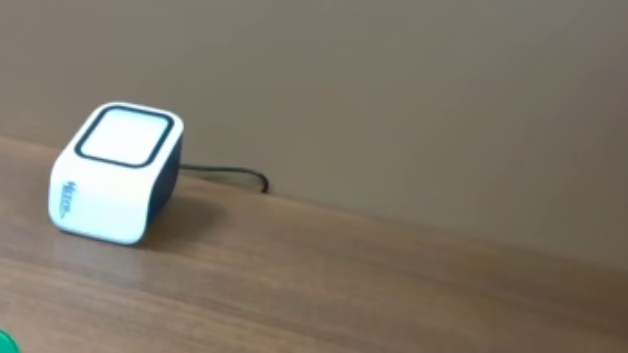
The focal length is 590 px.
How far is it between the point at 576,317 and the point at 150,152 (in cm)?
40.0

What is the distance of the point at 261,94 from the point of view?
2.013ft

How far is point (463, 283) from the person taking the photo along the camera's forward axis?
1.768ft

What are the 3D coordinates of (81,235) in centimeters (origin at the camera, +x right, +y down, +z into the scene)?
(-20.3, 5.1, 49.3)

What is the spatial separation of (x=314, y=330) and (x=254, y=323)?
1.76 inches

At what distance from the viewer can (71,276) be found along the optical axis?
435 millimetres

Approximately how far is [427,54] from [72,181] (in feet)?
1.139

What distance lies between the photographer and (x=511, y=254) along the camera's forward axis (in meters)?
0.614

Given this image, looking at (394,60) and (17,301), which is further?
(394,60)

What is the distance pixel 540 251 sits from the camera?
634 millimetres

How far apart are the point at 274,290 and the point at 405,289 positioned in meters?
0.120

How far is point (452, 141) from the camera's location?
60.5 centimetres

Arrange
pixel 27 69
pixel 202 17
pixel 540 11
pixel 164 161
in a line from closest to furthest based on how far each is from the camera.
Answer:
pixel 164 161
pixel 540 11
pixel 202 17
pixel 27 69

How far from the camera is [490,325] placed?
482 mm

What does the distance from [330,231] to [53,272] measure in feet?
0.879

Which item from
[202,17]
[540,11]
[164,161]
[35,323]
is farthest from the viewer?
[202,17]

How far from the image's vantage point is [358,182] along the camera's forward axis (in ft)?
2.078

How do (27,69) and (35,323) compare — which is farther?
(27,69)

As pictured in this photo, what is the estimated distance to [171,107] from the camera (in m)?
0.632

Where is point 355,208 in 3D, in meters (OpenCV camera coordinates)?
(0.044, 0.035, 0.646)

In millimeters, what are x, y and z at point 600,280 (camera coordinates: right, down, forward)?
(283, 104, 597)

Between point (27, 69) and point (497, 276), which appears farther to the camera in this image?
point (27, 69)

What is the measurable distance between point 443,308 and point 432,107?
20.6cm
